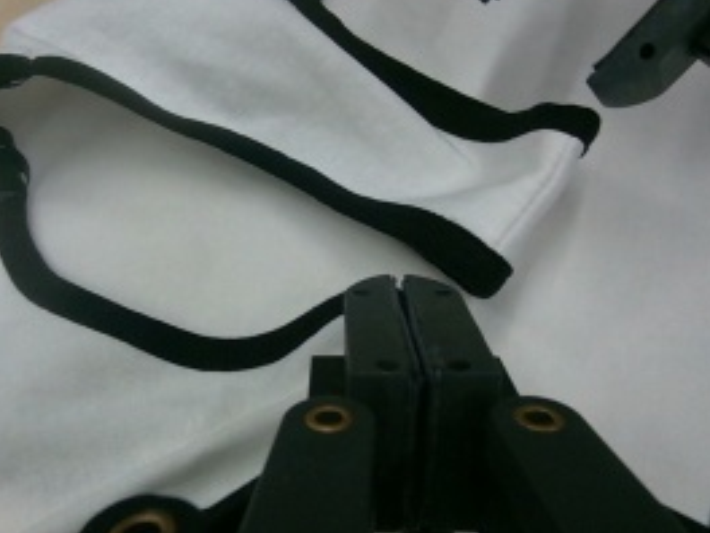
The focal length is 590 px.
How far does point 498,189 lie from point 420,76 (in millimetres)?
58

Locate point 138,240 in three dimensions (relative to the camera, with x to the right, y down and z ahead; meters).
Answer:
(-0.057, -0.007, 0.154)

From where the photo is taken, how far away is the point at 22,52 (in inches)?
6.51

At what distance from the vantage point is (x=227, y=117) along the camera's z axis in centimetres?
16.3

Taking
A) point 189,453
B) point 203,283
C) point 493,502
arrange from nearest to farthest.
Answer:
point 493,502
point 189,453
point 203,283

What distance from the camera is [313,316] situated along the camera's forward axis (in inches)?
5.60

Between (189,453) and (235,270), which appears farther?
(235,270)

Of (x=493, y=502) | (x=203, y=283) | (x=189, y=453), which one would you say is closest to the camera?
(x=493, y=502)

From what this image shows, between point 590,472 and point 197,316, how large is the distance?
10.4cm

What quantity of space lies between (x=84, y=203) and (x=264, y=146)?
0.173 ft

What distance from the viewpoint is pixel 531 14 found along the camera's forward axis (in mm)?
196

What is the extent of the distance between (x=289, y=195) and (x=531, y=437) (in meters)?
0.108

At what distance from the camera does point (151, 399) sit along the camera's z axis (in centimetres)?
13.3

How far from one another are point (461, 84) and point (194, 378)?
11.7cm

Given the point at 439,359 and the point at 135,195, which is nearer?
the point at 439,359

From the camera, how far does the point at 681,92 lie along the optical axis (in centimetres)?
17.6

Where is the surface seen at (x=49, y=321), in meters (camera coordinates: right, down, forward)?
(-0.076, 0.014, 0.143)

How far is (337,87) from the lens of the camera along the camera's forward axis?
0.530ft

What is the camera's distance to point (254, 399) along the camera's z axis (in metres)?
0.132

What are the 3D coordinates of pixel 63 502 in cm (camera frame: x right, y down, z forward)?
(-6.2, 5.0, 12.2)

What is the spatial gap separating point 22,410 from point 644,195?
16.5 centimetres

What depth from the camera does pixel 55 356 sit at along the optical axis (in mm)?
138

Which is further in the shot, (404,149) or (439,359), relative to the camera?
(404,149)
